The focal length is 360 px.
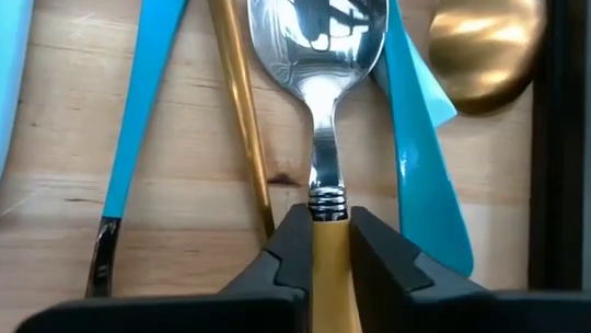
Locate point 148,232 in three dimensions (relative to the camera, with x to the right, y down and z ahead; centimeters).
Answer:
(-4.0, 1.8, 9.8)

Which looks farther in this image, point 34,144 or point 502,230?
point 502,230

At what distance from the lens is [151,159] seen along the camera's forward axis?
3.89 inches

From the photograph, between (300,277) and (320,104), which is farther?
(320,104)

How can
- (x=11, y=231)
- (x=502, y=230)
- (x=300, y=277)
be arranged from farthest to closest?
(x=502, y=230)
(x=11, y=231)
(x=300, y=277)

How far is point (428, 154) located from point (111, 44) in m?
0.094

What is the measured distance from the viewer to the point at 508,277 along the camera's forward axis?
0.115 meters

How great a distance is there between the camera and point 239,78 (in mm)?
98

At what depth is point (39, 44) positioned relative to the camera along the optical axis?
0.094 m

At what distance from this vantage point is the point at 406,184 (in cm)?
10.0

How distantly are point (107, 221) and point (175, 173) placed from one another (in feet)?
0.070

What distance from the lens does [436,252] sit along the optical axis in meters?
0.102

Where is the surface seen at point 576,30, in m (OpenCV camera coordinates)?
(0.085, -0.041, 0.102)

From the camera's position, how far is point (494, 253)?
0.374 ft

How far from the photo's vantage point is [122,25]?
98 mm

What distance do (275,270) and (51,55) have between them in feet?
0.275

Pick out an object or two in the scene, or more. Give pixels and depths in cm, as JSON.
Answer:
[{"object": "thin gold handle", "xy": [239, 104], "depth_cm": 9.9}, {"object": "orange handle", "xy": [332, 274], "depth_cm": 9.5}, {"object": "gold spoon", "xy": [490, 37], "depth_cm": 10.4}]

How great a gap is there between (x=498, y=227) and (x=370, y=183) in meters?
0.047
